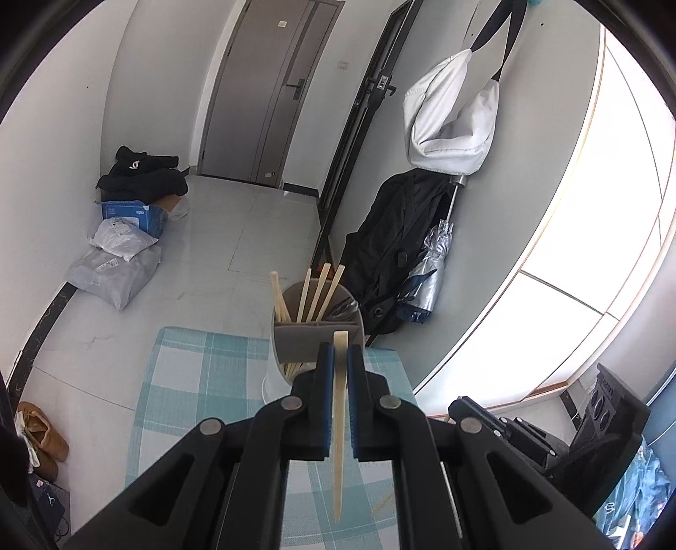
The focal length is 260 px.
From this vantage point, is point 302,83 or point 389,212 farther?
point 302,83

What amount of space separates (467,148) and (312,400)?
488mm

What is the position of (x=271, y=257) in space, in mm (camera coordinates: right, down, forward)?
(-368, -171, 1398)

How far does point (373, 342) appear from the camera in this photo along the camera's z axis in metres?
0.803

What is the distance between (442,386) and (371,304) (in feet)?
0.925

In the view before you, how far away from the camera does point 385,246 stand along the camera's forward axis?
52.5cm

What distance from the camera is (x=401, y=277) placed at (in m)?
0.560

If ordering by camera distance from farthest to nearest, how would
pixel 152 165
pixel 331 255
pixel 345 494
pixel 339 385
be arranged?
1. pixel 331 255
2. pixel 152 165
3. pixel 345 494
4. pixel 339 385

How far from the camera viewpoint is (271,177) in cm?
229.2

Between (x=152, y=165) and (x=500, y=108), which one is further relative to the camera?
(x=152, y=165)

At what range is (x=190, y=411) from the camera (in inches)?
11.16

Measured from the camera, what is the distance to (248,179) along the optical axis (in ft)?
7.430

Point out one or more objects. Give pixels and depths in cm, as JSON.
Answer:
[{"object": "grey utensil holder", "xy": [317, 334], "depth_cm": 30.0}, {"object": "metal spoon", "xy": [344, 307], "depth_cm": 32.0}, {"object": "teal checked cloth", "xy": [203, 381], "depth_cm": 32.8}]

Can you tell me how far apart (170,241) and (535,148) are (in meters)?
1.546

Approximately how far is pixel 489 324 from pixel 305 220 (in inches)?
66.84

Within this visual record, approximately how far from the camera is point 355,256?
57.7 cm

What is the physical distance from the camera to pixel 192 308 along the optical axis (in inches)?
36.76

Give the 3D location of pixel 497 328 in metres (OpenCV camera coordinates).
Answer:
(0.332, 0.084, 0.465)
